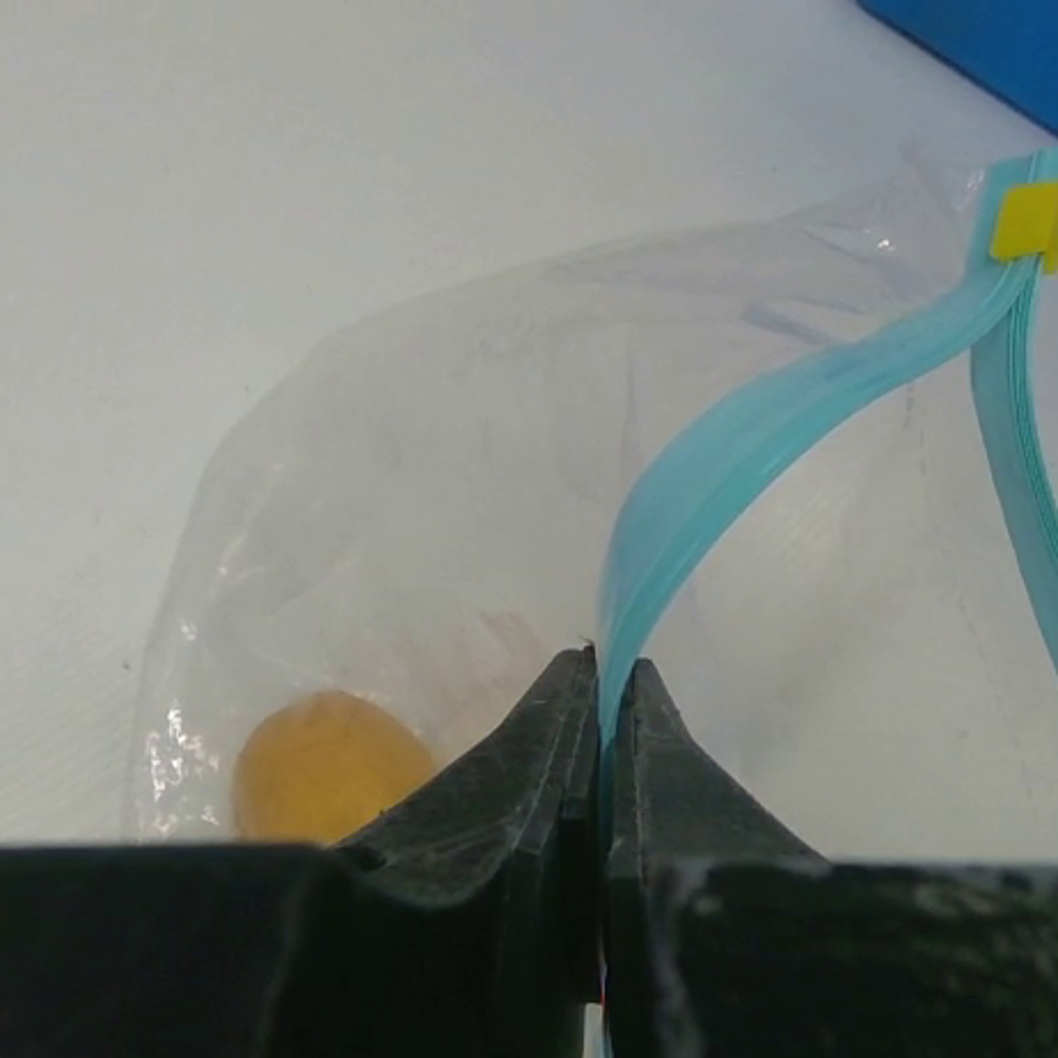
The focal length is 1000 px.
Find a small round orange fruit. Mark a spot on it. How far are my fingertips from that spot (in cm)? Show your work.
Where the fingertips would meet: pixel (613, 671), depth ≈ 14.9 cm
Small round orange fruit: pixel (330, 761), depth ≈ 30.4 cm
Forward = object depth - fingertip depth = 30.4 - 14.9 = 15.5 cm
Right of the fingertips ≈ -9.2 cm
Down from the fingertips ≈ 4.5 cm
Distance = √(forward² + right² + down²) = √(15.5² + (-9.2)² + 4.5²) = 18.6 cm
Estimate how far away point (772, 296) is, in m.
0.423
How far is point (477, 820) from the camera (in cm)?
8.5
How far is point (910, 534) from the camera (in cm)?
38.9
